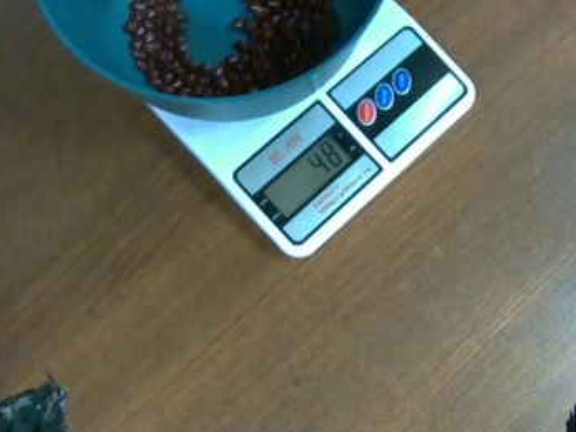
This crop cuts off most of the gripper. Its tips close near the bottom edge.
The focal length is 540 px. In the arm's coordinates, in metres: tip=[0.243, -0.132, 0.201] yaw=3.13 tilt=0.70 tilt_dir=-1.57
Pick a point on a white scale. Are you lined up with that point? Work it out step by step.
White scale: at (357, 150)
Spot straight below the gripper: (325, 385)
Error right in the picture ≈ 0.018 m
Error up in the picture ≈ 0.133 m
Picture right, in the arm's axes = (cos(yaw), sin(yaw)) = (cos(3.13), sin(3.13)) = (-1.000, 0.012)
Picture up, in the arm's axes = (-sin(yaw), cos(yaw)) = (-0.012, -1.000)
Move = error right × picture right + error up × picture up = 0.018 × (-1.000, 0.012) + 0.133 × (-0.012, -1.000) = (-0.020, -0.133) m
Target = tip + move = (0.243, -0.132) + (-0.020, -0.133) = (0.223, -0.265) m
Distance to move = √((-0.020)² + (-0.133)²) = 0.134 m
Lined up (within 0.02 m)? 0.134 ≥ 0.02, so no
